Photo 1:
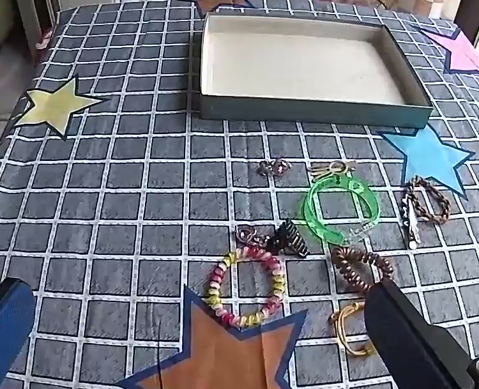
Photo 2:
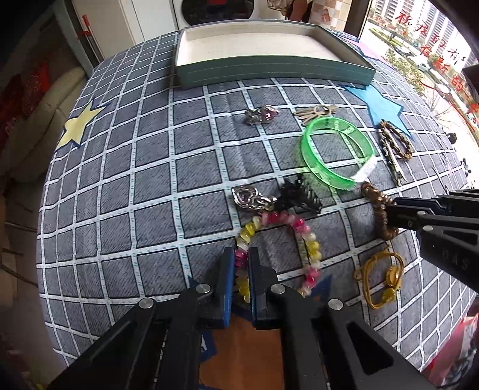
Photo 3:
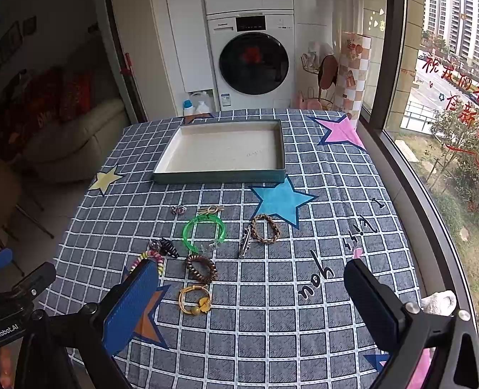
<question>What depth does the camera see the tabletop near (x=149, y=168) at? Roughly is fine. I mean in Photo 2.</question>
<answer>About 155mm</answer>
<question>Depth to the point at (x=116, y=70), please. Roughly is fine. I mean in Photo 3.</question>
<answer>About 1143mm</answer>
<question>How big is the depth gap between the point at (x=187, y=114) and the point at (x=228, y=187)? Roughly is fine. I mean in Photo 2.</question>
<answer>About 27mm</answer>
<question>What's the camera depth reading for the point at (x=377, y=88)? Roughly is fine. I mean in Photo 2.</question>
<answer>About 202mm</answer>
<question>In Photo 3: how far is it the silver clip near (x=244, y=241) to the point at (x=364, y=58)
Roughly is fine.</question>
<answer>About 1146mm</answer>
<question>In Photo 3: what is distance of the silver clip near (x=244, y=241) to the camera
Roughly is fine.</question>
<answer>About 363mm</answer>
